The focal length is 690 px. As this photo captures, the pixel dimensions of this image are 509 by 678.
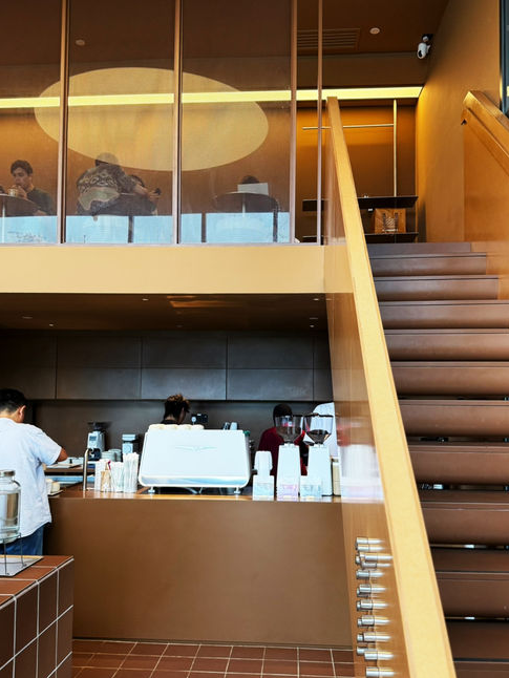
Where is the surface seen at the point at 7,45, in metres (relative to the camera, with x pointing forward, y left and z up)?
(5.34, 1.85, 2.20)

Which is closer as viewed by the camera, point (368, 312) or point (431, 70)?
point (368, 312)

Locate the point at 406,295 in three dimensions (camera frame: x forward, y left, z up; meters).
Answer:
(3.84, -0.84, 0.24)

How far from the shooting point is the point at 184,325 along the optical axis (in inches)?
281

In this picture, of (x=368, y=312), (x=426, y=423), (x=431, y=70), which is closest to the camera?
(x=368, y=312)

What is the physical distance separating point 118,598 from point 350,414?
2373 millimetres

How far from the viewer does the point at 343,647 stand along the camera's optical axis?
4109 millimetres

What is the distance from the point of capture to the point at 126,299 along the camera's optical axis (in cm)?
524

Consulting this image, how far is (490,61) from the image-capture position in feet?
15.9

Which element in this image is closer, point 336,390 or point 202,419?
point 336,390

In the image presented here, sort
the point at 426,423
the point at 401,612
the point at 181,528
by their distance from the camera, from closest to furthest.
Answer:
the point at 401,612, the point at 426,423, the point at 181,528

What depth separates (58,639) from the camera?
270 centimetres

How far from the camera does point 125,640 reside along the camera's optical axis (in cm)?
419

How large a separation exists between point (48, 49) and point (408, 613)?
17.3 feet

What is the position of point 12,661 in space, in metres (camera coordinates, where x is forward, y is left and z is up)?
(2.22, 0.80, -1.06)

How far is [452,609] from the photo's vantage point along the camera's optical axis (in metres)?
2.06

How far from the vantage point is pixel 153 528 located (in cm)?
425

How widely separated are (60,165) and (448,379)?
11.0 feet

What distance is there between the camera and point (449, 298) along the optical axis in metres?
3.88

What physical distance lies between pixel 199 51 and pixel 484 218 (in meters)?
2.42

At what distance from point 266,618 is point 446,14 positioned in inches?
211

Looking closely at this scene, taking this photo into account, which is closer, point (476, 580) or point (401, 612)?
point (401, 612)

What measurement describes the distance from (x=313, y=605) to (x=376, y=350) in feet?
9.11
